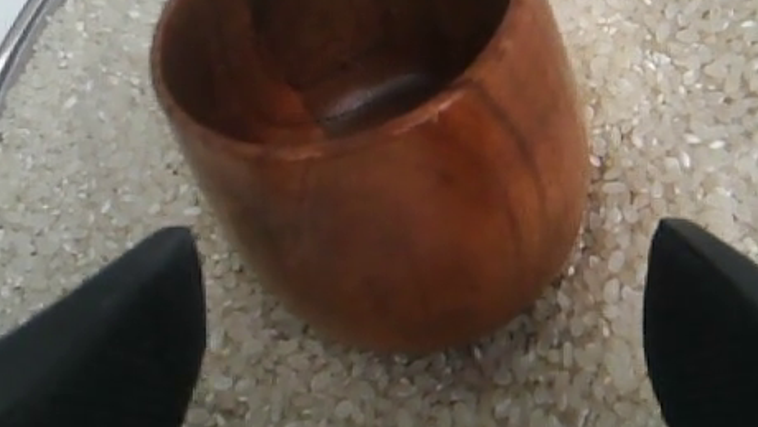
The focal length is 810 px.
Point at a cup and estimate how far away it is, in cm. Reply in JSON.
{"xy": [363, 78], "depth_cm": 18.6}
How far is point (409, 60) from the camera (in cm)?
18.6
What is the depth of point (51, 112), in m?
0.22
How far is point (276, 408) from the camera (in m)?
0.17
